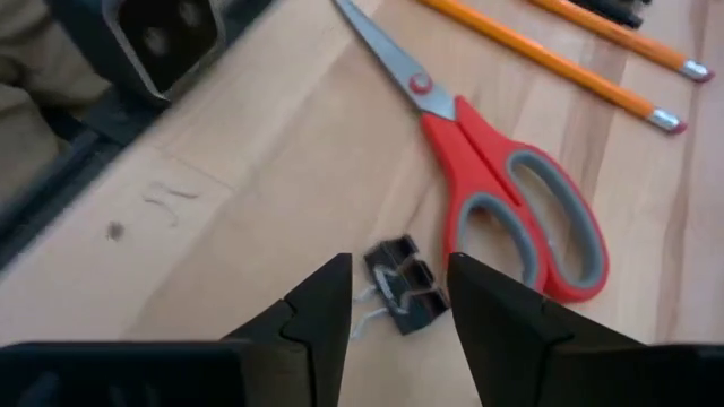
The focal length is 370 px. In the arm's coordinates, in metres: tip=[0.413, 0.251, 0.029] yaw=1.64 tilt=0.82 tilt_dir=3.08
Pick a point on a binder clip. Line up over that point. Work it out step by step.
Binder clip: pixel (405, 286)
Going straight down, the gripper lands at: (383, 286)
Error right in the image ~ 0.008 m
Error up in the image ~ 0.000 m
Image right, in the arm's axes = (cos(yaw), sin(yaw)) = (cos(1.64), sin(1.64)) = (-0.069, 0.998)
Image up, in the arm's axes = (-sin(yaw), cos(yaw)) = (-0.998, -0.069)
Move = error right * image right + error up * image up = 0.008 * (-0.069, 0.998) + 0.000 * (-0.998, -0.069) = (-0.001, 0.008) m
Target = tip + move = (0.413, 0.251) + (-0.001, 0.008) = (0.412, 0.259) m
Distance to move = sqrt((-0.001)**2 + 0.008**2) = 0.008 m
Lined up before the move (within 0.02 m)? 0.008 < 0.02, so yes
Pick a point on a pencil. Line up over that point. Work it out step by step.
Pencil: pixel (481, 24)
Going straight down, the gripper lands at: (383, 286)
Error right in the image ~ 0.055 m
Error up in the image ~ 0.143 m
Image right, in the arm's axes = (cos(yaw), sin(yaw)) = (cos(1.64), sin(1.64)) = (-0.069, 0.998)
Image up, in the arm's axes = (-sin(yaw), cos(yaw)) = (-0.998, -0.069)
Move = error right * image right + error up * image up = 0.055 * (-0.069, 0.998) + 0.143 * (-0.998, -0.069) = (-0.147, 0.045) m
Target = tip + move = (0.413, 0.251) + (-0.147, 0.045) = (0.266, 0.296) m
Distance to move = sqrt((-0.147)**2 + 0.045**2) = 0.154 m
Lined up before the move (within 0.02 m)? 0.154 >= 0.02, so no
